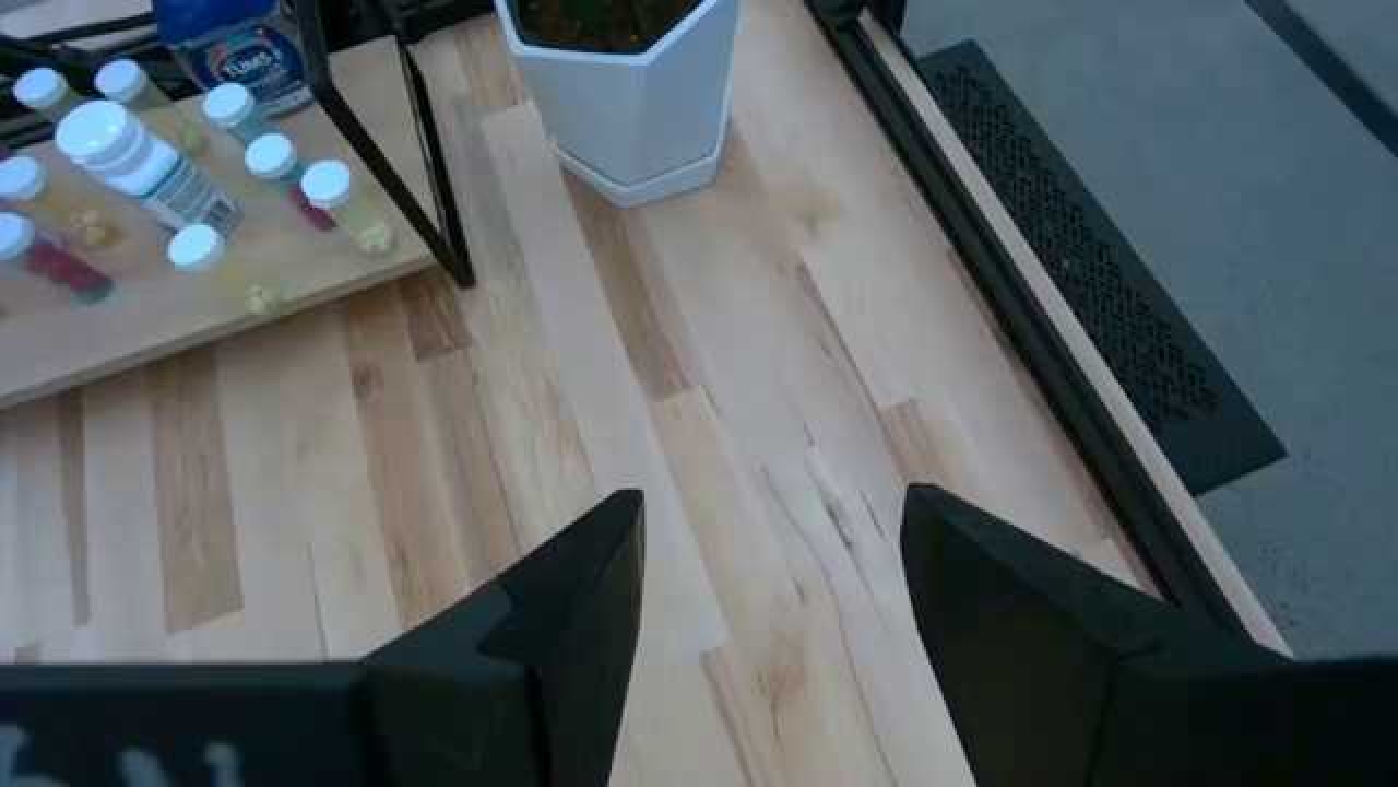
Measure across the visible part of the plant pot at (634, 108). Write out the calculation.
Actual size ≈ 11.8 cm
Edges: (536, 103), (728, 103)
Size in the image = 728 - 536 = 192 px
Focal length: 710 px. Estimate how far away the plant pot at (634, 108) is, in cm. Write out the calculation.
Distance from the camera = focal length * actual size / size in the image = 710 * 11.8 / 192 = 43.6 cm
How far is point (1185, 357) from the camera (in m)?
0.729
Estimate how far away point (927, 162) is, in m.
0.479
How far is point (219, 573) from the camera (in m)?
0.419
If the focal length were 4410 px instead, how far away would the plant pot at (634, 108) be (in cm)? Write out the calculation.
Distance from the camera = focal length * actual size / size in the image = 4410 * 11.8 / 192 = 271.0 cm
